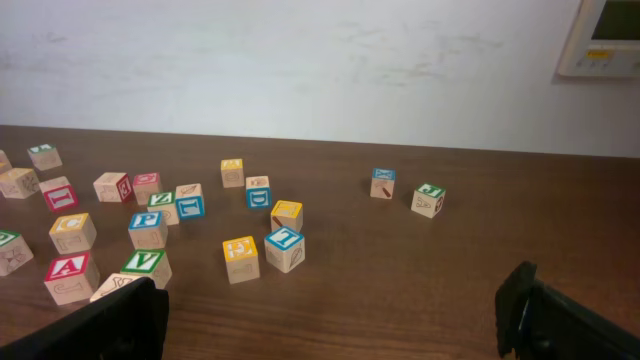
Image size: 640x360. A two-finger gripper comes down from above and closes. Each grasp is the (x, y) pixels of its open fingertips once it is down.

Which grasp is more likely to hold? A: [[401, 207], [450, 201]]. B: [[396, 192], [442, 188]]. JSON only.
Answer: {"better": "A", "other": "misses"}

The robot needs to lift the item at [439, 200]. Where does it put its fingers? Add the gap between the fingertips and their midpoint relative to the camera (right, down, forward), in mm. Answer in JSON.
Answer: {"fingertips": [[407, 198], [447, 212]], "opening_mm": 55, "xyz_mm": [148, 36, 436]}

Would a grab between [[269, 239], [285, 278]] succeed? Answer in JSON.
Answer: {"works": true}

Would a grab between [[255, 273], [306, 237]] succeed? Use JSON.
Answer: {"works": false, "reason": "blocked"}

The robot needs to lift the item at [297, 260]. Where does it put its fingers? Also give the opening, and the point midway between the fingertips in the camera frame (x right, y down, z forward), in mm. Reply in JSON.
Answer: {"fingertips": [[274, 274], [309, 248]], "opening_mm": 51, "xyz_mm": [-26, 86, 342]}

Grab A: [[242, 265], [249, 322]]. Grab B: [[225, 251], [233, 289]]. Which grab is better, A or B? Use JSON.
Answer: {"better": "B", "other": "finger_hits_object"}

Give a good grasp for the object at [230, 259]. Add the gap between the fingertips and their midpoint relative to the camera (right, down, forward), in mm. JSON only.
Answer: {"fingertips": [[219, 295], [259, 242]], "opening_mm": 79, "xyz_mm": [-78, 90, 333]}

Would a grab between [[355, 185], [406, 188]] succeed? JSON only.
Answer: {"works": true}

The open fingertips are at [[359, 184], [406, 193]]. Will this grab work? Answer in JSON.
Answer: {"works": true}

